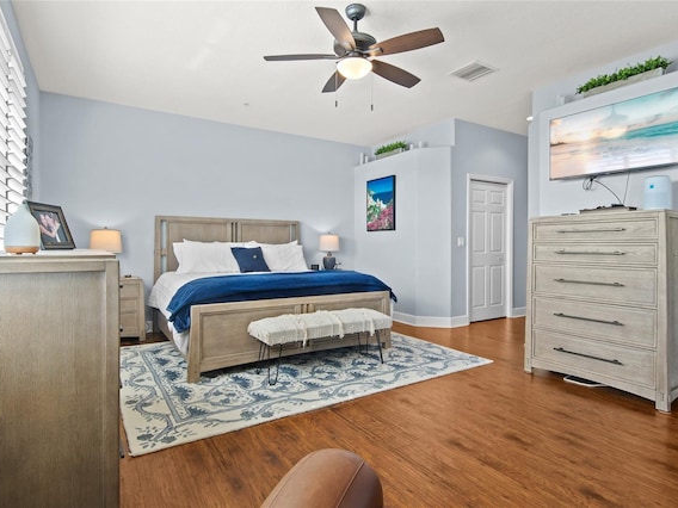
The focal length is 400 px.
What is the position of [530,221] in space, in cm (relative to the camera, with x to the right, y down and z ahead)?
(166, -28, 345)

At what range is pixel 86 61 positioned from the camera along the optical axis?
359cm

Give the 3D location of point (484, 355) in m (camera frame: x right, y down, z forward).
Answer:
(1.42, 1.00, 3.88)

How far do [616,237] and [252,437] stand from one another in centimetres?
284

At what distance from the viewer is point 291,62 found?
3.57 meters

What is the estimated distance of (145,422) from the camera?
2.39 meters

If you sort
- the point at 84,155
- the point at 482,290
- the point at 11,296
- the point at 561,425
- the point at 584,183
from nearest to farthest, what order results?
the point at 11,296
the point at 561,425
the point at 584,183
the point at 84,155
the point at 482,290

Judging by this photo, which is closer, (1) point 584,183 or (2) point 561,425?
(2) point 561,425

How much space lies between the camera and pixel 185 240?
506 cm

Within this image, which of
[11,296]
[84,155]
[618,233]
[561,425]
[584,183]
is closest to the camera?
[11,296]

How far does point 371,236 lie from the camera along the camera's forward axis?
6236mm

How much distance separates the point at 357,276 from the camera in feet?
13.4

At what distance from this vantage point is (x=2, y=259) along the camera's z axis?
110 centimetres

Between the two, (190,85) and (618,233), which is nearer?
(618,233)

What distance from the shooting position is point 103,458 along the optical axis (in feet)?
4.08

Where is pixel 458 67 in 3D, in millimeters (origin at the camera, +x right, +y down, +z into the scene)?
(1113, -1733, 3677)

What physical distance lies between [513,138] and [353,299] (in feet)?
12.4

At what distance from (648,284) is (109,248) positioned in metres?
4.95

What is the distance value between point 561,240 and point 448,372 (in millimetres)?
1426

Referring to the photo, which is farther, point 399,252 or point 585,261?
point 399,252

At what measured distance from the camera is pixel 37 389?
1.16 m

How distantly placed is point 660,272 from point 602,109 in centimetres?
153

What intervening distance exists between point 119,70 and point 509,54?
3597mm
